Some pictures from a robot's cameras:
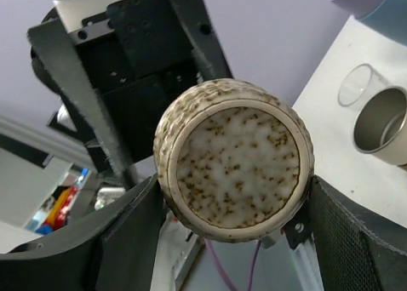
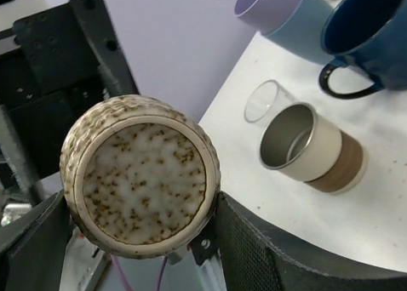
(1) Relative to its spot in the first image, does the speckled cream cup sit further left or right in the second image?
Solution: Left.
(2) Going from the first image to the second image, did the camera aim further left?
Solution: No.
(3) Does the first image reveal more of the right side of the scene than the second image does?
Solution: No.
